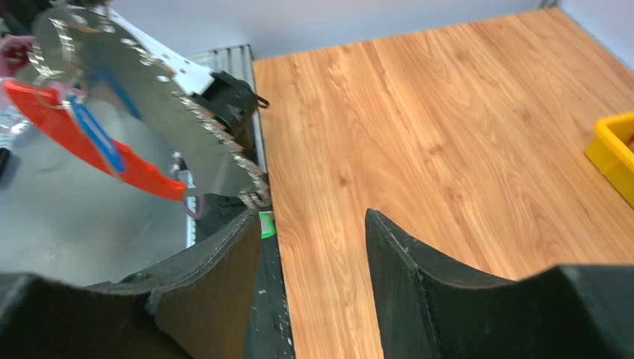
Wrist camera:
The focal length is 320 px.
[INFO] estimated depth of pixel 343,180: 51.2 cm
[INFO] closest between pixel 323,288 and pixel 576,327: pixel 576,327
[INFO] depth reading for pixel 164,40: 68.3 cm
